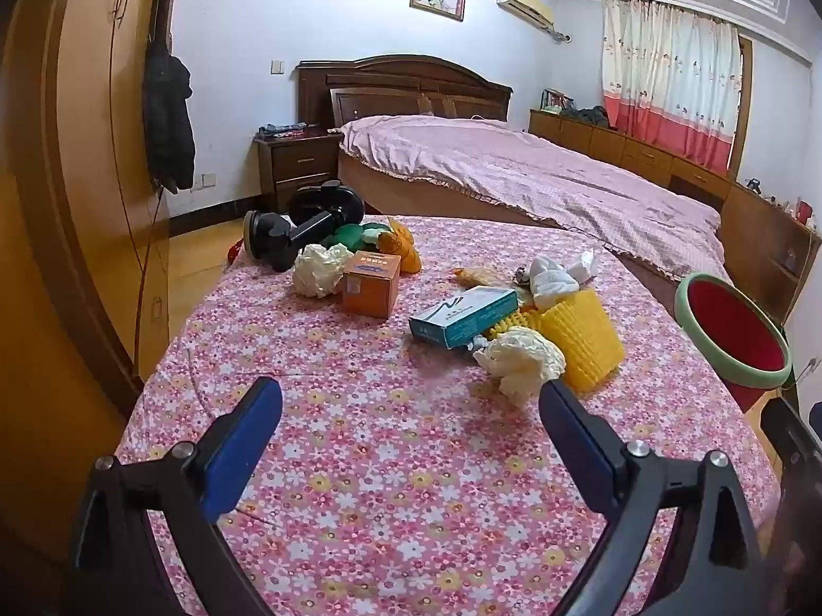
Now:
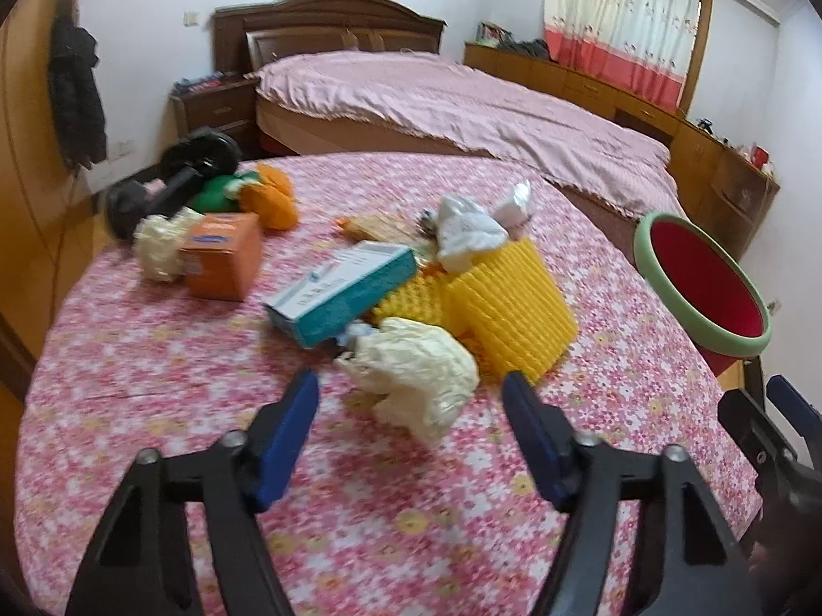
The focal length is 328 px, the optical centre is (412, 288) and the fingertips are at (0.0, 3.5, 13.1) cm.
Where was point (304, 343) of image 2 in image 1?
[447, 345]
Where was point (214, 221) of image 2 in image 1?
[366, 256]
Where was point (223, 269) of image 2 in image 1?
[379, 292]
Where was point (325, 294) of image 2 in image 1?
[461, 314]
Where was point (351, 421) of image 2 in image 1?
[475, 399]
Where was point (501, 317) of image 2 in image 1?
[575, 336]
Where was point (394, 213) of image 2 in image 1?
[493, 269]
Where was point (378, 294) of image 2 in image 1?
[494, 319]
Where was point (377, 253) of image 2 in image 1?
[492, 293]
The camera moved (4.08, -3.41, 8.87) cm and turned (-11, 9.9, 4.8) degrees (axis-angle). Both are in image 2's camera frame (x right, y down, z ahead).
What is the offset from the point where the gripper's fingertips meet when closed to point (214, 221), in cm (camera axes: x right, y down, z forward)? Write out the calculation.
Same point in image 1: (366, 256)
Lens distortion: too large to triangulate
Depth ≈ 19.6 cm
Right of the camera ≈ -13.9 cm
Down from the camera ≈ -4.7 cm
From the fingertips = (right, down, depth) − fingertips = (-13.9, -4.7, 19.6) − (0.0, 3.5, 13.1) = (-13.9, -8.2, 6.5) cm
If I closed now, would that point be between the fingertips? no
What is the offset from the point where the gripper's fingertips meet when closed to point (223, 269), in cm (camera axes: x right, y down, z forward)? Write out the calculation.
Same point in image 1: (379, 292)
Lens distortion: too large to triangulate
Depth ≈ 18.3 cm
Right of the camera ≈ -12.0 cm
Down from the camera ≈ -1.2 cm
From the fingertips = (right, down, depth) − fingertips = (-12.0, -1.2, 18.3) − (0.0, 3.5, 13.1) = (-12.0, -4.7, 5.2) cm
If I closed now, would that point be between the fingertips? no
